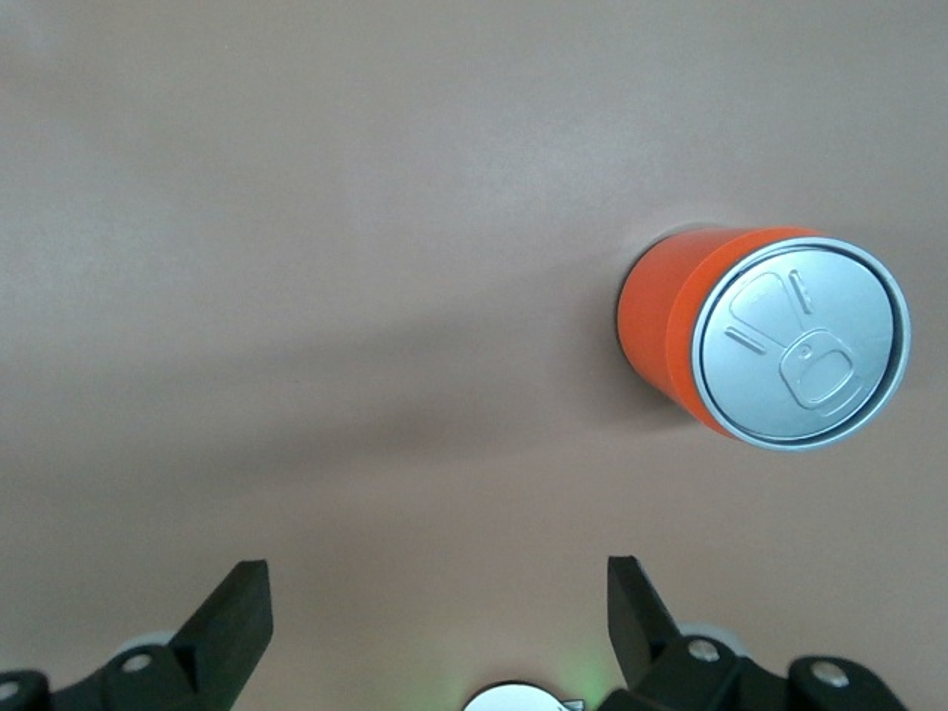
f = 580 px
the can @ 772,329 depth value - 43 cm
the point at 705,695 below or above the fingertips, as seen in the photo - below
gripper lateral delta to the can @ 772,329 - right by 23 cm
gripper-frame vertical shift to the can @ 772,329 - up by 5 cm
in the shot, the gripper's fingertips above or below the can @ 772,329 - below
